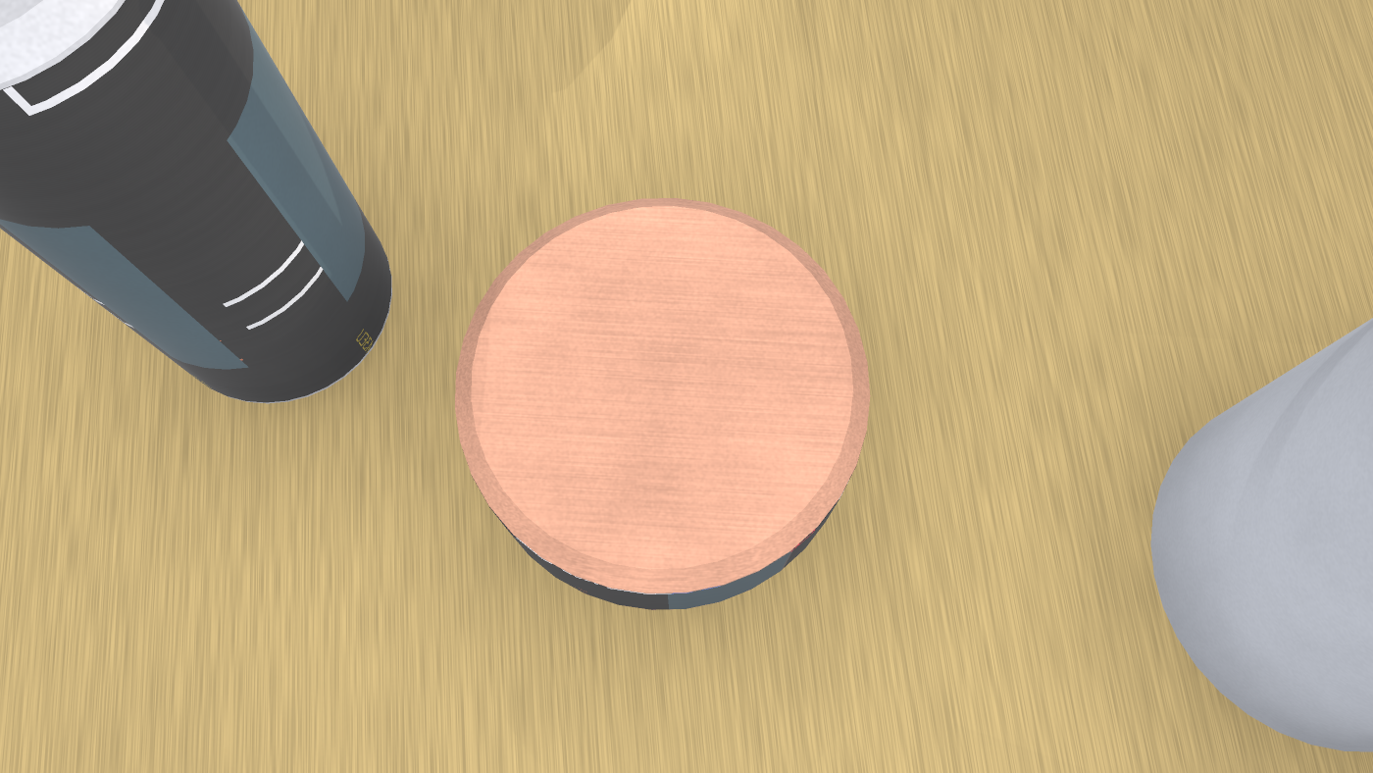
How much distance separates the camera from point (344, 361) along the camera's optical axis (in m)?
0.26

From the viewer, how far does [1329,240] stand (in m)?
0.28

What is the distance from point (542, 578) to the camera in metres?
0.25

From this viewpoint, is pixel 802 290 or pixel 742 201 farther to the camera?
pixel 742 201

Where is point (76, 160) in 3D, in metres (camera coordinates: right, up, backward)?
(-0.085, 0.031, -0.157)

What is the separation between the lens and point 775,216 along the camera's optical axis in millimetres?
278

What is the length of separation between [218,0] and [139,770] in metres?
0.16

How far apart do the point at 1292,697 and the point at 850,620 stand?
8.7cm

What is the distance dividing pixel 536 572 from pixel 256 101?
117mm

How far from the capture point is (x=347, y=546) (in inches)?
9.94

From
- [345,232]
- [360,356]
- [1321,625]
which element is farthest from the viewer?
[360,356]

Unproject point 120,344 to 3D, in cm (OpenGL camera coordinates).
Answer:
(-13.4, 1.0, -26.7)

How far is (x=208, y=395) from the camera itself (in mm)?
263

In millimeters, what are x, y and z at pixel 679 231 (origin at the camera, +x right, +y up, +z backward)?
(-2, 33, -238)

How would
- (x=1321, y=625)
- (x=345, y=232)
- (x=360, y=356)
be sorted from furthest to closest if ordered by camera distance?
1. (x=360, y=356)
2. (x=345, y=232)
3. (x=1321, y=625)

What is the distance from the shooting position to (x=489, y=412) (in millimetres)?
226

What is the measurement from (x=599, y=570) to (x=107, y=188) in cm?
10.7

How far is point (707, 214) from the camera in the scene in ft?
0.79

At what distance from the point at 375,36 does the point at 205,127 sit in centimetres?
13.4

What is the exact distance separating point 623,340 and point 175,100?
97 mm

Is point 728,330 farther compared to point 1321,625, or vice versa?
point 728,330

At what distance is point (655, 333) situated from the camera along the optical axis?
0.758ft
